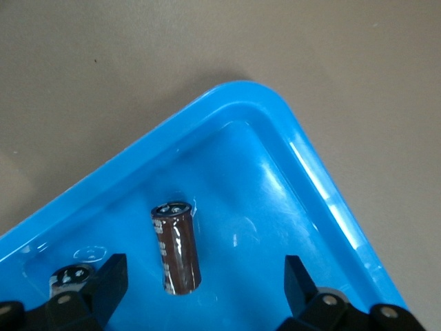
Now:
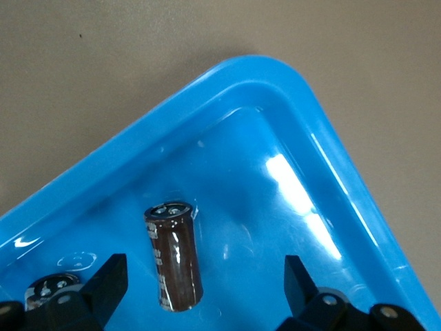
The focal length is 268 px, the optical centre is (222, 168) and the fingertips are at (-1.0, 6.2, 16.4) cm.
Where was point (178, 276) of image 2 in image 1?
[180, 265]
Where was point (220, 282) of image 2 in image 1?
[216, 270]
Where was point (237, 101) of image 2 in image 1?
[229, 116]
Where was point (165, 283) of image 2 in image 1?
[168, 270]
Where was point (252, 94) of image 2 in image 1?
[241, 112]
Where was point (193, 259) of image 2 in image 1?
[192, 250]
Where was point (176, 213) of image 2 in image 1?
[178, 211]
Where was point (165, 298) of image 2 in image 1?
[169, 283]
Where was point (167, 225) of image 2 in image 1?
[170, 222]
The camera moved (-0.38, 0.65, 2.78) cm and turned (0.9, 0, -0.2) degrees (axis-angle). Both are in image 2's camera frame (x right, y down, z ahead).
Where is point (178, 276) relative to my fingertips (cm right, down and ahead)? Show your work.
In image 1: (180, 265)
Lens distortion: small
With the camera's turn undone = (180, 265) rotated by (-0.9, 0, 0.2) degrees = (179, 270)
Parallax in y = 270 − 276 = -6 px, too small to triangulate
Depth ≈ 15.6 cm
Right of the camera = (x − centre x) × depth / focal length = (178 − 222) × 15.6 / 268 = -2.6 cm
Down from the camera = (y − centre y) × depth / focal length = (276 − 168) × 15.6 / 268 = 6.3 cm
From the fingertips = (right, down, depth) − fingertips = (-2.6, 6.3, 15.6) − (-1.0, 6.2, 16.4) = (-1.6, 0.1, -0.8) cm
Is that point where the fingertips would close? yes
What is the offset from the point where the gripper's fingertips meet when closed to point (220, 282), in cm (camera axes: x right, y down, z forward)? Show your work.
In image 1: (216, 270)
Lens distortion: small
With the camera's turn undone = (216, 270) rotated by (-0.9, 0, 0.2) degrees = (216, 275)
Parallax in y = 275 − 282 = -7 px, too small to triangulate
Depth ≈ 19.0 cm
Right of the camera = (x − centre x) × depth / focal length = (220 − 222) × 19.0 / 268 = -0.1 cm
Down from the camera = (y − centre y) × depth / focal length = (282 − 168) × 19.0 / 268 = 8.1 cm
From the fingertips = (right, down, depth) − fingertips = (-0.1, 8.1, 19.0) − (-1.0, 6.2, 16.4) = (0.9, 1.9, 2.6) cm
Is that point where the fingertips would close? no
